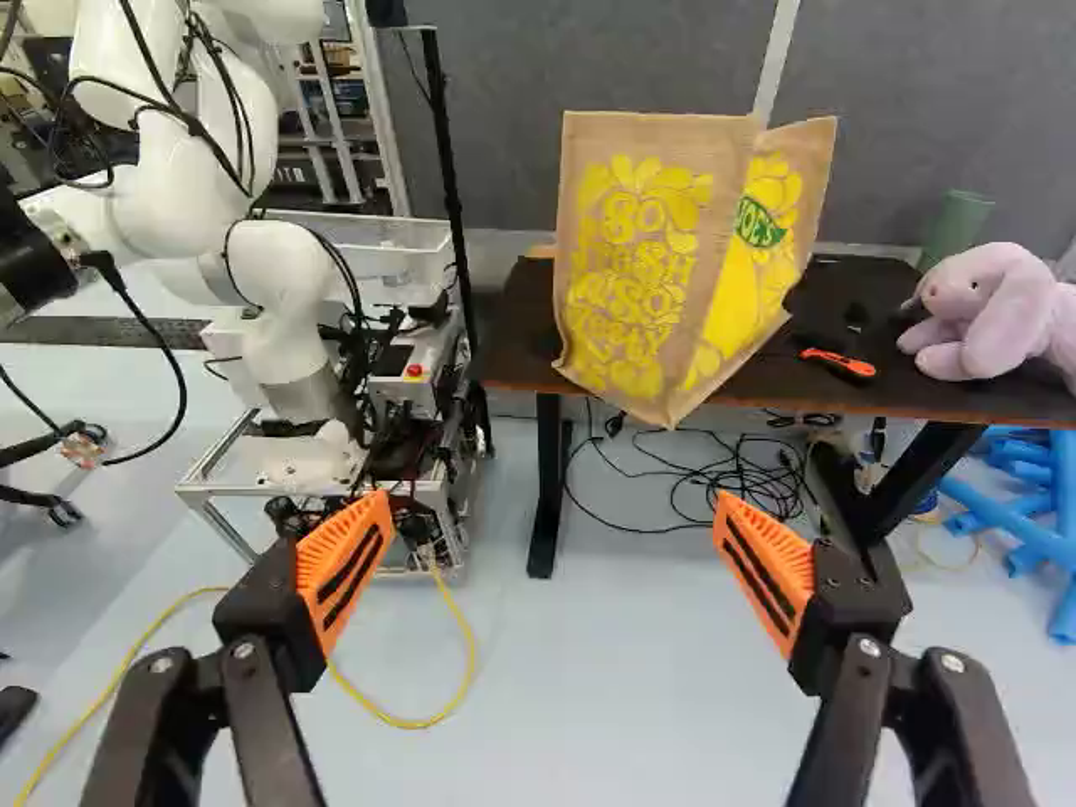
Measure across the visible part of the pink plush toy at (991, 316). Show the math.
Actual span ~ 19.1 cm
Opposite edges: (985, 377), (1000, 242)
Apparent span = sqrt((1000 - 985)**2 + (377 - 242)**2) = 136 px
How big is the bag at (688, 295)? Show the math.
Actual span ~ 33.9 cm
Opposite edges: (682, 418), (699, 116)
Apparent span = sqrt((699 - 682)**2 + (418 - 116)**2) = 302 px
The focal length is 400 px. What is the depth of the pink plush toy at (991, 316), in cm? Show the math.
Distance from the camera = focal length * actual span / apparent span = 400 * 19.1 / 136 = 56.2 cm
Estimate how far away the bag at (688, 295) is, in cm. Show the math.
Distance from the camera = focal length * actual span / apparent span = 400 * 33.9 / 302 = 44.9 cm
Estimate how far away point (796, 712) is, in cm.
81.0
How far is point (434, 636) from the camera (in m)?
0.927
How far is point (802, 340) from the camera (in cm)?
68.4
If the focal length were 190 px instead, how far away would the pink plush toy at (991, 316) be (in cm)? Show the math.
Distance from the camera = focal length * actual span / apparent span = 190 * 19.1 / 136 = 26.7 cm
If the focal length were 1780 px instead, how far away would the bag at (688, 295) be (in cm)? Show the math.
Distance from the camera = focal length * actual span / apparent span = 1780 * 33.9 / 302 = 199.8 cm
